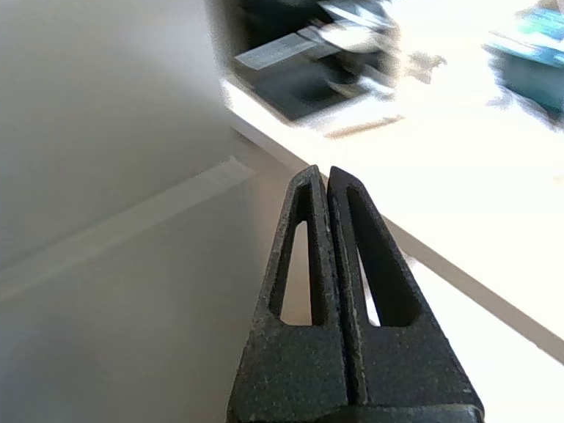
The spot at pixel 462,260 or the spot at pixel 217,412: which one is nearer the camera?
The spot at pixel 462,260
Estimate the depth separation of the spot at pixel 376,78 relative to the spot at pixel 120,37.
25.3 centimetres
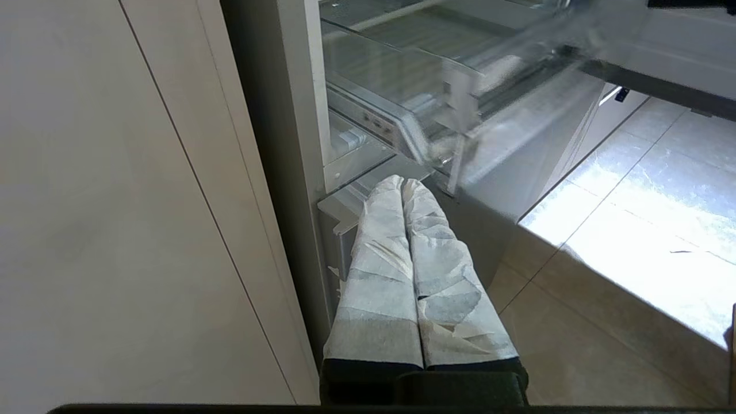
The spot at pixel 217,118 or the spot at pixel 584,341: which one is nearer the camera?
The spot at pixel 217,118
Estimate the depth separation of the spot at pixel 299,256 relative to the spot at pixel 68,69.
32.7 centimetres
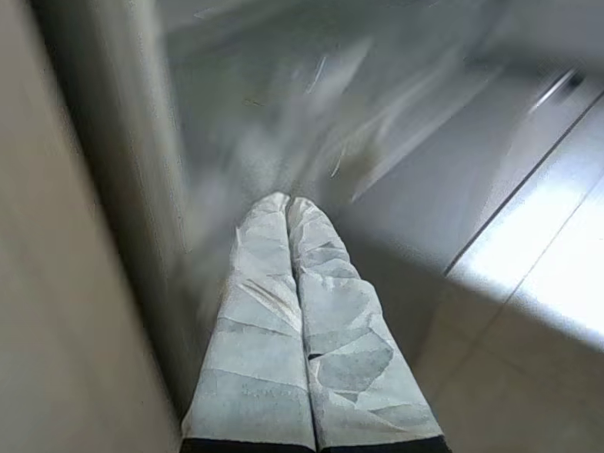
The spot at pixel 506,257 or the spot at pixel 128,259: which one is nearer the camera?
The spot at pixel 128,259
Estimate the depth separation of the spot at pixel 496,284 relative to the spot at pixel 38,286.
109.1 centimetres
